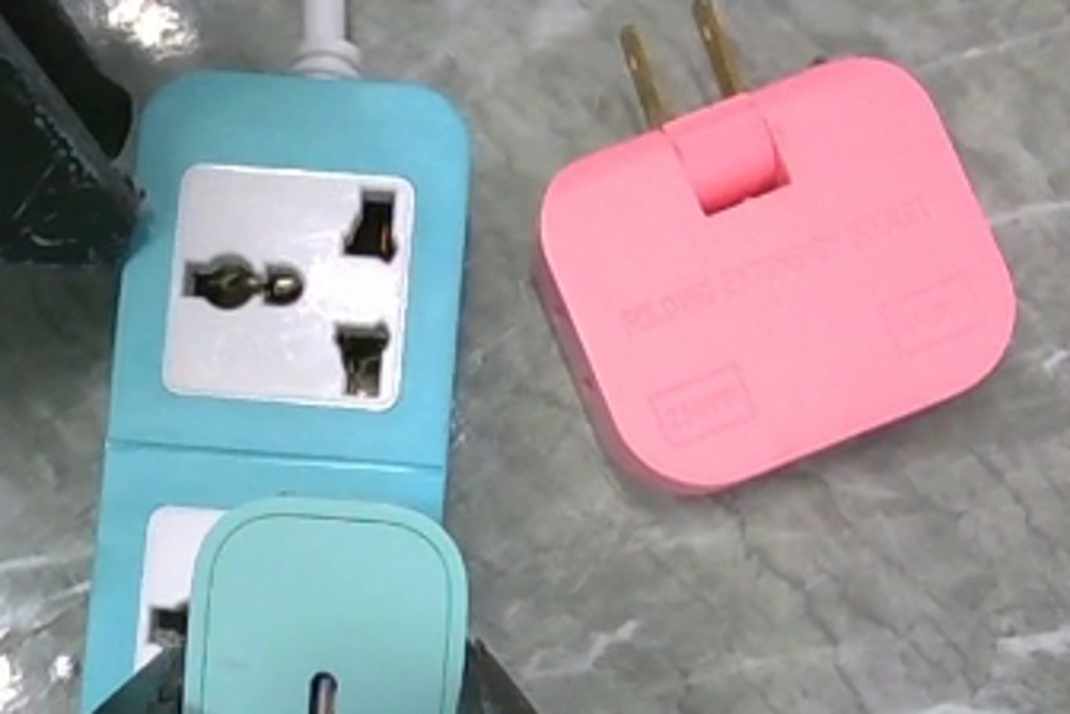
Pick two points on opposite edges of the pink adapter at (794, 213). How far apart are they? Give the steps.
Physical size ≈ 6.6 cm
Endpoints: (553, 314), (953, 148)
Size in the image = √((953 − 553)² + (314 − 148)²) = 433 px
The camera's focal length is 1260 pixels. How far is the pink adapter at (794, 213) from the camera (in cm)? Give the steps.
Distance = focal length × physical size ÷ size in the image = 1260 × 6.6 ÷ 433 = 19.2 cm
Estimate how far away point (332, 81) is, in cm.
18.1
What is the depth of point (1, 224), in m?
0.162
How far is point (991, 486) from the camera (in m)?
0.203
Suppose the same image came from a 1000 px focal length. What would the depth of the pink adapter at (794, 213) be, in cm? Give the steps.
Distance = focal length × physical size ÷ size in the image = 1000 × 6.6 ÷ 433 = 15.2 cm
